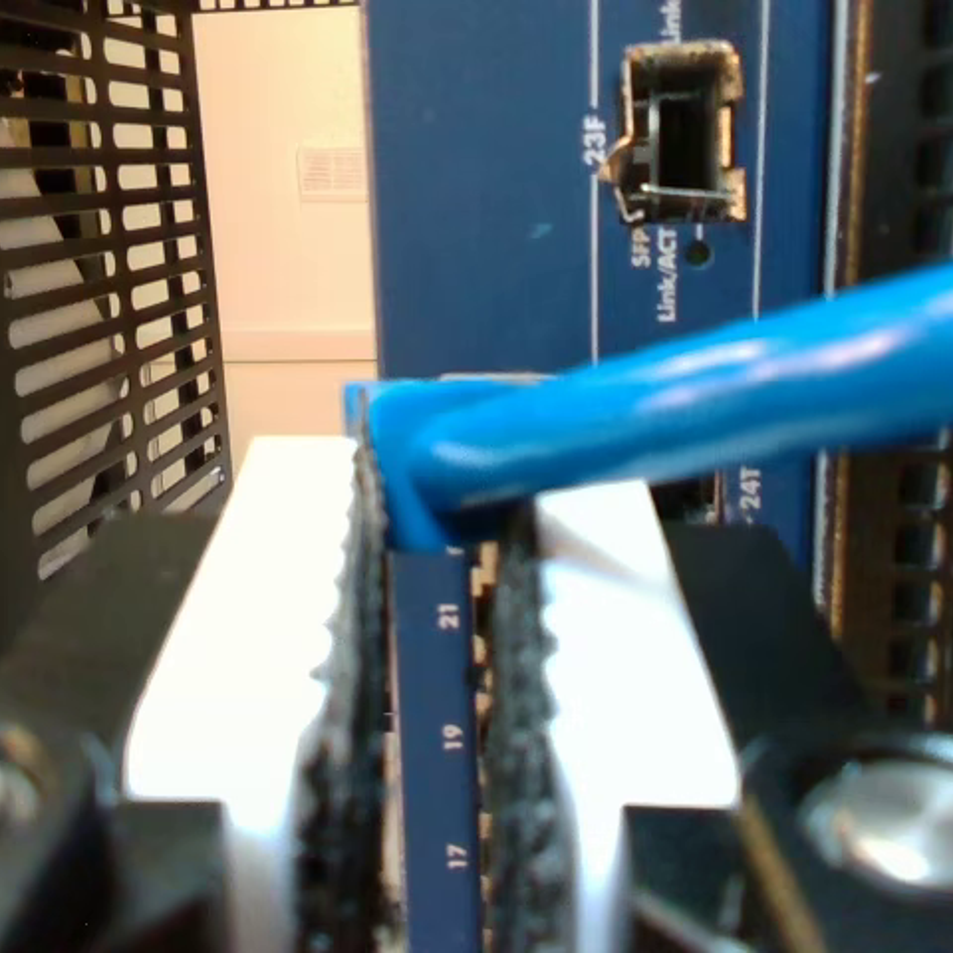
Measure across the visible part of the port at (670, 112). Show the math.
Real size ~ 1.7 cm
Edge pixels: (668, 43), (674, 220)
Apparent size = sqrt((674 - 668)**2 + (220 - 43)**2) = 177 px
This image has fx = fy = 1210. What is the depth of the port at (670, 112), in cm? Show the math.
Distance from the camera = focal length * real size / apparent size = 1210 * 1.7 / 177 = 11.6 cm
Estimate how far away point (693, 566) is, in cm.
9.0
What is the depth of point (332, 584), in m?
0.087
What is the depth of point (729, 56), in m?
0.119
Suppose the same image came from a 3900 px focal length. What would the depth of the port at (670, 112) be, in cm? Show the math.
Distance from the camera = focal length * real size / apparent size = 3900 * 1.7 / 177 = 37.5 cm
